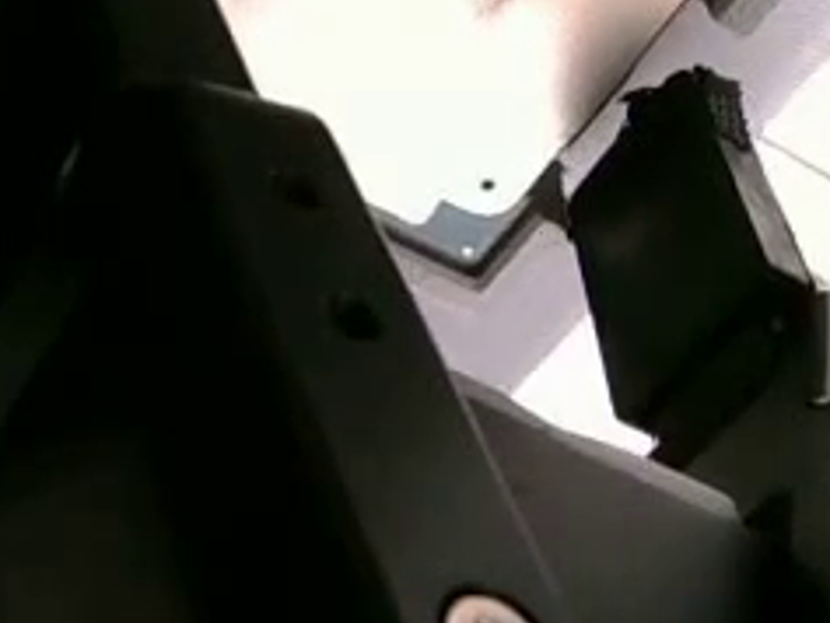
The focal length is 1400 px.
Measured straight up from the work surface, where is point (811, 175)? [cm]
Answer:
It's 0.0 cm up.
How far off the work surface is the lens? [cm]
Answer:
The camera is at 14.0 cm.
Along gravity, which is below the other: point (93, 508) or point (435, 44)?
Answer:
Point (435, 44) is lower.
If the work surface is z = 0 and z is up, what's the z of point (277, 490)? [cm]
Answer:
It's 9.1 cm up.
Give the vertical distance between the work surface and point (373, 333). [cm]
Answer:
It's 7.8 cm up.
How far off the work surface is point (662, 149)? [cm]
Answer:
It's 2.2 cm up.
